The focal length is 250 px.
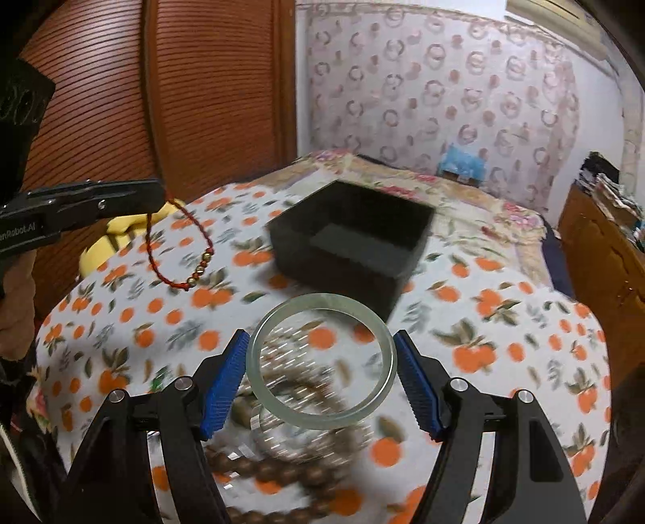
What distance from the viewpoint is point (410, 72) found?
1354 millimetres

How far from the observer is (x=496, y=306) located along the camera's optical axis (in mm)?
211

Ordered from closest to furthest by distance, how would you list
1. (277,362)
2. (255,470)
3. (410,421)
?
(255,470) → (410,421) → (277,362)

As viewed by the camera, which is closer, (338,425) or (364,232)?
(338,425)

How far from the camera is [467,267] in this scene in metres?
0.26

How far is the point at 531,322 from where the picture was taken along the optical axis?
19.0 centimetres

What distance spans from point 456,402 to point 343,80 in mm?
2281

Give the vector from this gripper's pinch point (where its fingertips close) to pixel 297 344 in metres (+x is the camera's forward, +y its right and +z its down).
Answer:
(0.064, -0.020, 0.022)

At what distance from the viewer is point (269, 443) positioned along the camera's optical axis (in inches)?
5.26

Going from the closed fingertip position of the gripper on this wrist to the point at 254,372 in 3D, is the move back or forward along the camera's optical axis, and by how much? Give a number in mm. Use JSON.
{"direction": "back", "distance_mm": 25}

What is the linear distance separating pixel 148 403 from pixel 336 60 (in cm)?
234.5

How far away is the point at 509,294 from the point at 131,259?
0.49 meters

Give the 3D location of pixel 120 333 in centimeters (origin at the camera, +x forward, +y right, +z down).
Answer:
(19.2, -21.0, 6.4)

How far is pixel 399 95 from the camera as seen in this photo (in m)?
1.52

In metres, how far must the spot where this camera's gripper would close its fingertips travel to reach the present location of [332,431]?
0.07

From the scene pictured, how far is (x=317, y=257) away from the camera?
204mm

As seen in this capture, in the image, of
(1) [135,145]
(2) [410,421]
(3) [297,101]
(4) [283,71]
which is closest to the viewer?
(2) [410,421]

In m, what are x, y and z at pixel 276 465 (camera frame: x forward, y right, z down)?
(0.115, -0.027, 0.117)

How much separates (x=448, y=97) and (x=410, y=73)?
0.34m

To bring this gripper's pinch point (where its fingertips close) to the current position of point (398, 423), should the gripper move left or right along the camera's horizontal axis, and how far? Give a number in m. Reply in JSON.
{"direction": "right", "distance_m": 0.052}

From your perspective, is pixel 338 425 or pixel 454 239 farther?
pixel 454 239

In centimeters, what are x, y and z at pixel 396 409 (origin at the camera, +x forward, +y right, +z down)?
(15.0, 5.3, 9.7)

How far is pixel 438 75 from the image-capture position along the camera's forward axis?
126.8 cm

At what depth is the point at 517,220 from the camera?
936mm

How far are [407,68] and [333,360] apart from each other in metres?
2.10

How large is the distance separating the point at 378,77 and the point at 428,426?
218.8cm
